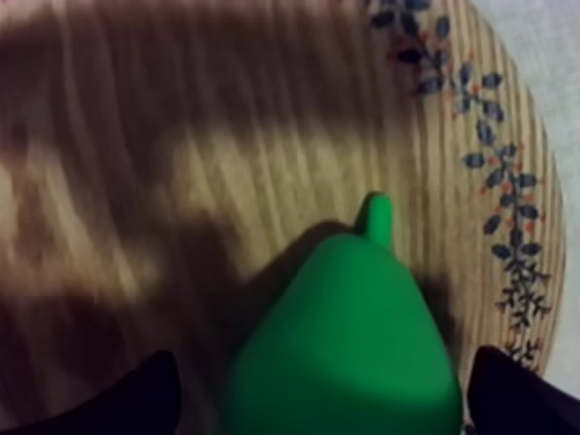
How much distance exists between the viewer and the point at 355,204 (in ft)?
0.466

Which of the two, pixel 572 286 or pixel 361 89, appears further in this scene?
pixel 572 286

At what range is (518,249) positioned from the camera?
145 mm

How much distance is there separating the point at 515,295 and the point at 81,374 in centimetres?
16.4

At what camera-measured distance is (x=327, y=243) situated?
125 millimetres

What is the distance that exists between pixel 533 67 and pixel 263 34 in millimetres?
100

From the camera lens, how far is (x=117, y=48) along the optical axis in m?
0.124

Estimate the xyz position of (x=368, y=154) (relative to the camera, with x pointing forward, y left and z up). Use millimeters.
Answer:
(139, -25, 20)

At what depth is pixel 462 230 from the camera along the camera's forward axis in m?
0.144

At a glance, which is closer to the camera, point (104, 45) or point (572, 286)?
point (104, 45)

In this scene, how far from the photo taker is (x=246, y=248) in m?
0.143

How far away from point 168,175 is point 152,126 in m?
0.016

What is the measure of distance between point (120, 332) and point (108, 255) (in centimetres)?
2.8

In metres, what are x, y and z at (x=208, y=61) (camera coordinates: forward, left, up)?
(0.129, 0.025, 0.047)

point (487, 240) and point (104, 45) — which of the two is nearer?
point (104, 45)

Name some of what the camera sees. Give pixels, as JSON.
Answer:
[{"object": "pear", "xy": [350, 337]}]

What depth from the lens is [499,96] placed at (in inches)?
5.25

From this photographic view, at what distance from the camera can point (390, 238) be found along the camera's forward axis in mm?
140
